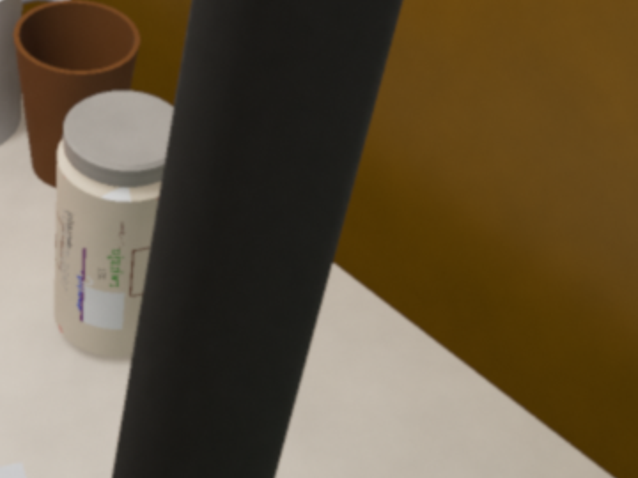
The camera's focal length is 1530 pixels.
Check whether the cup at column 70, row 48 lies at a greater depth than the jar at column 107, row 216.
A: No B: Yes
B

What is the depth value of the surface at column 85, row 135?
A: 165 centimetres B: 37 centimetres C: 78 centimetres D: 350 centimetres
C

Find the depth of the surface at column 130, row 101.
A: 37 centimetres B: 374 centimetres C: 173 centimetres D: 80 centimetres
D

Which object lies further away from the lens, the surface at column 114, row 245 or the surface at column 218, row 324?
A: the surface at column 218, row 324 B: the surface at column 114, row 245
B

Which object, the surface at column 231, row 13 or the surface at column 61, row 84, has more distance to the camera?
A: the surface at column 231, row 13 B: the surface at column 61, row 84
B

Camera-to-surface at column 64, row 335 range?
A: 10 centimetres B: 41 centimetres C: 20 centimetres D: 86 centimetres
D

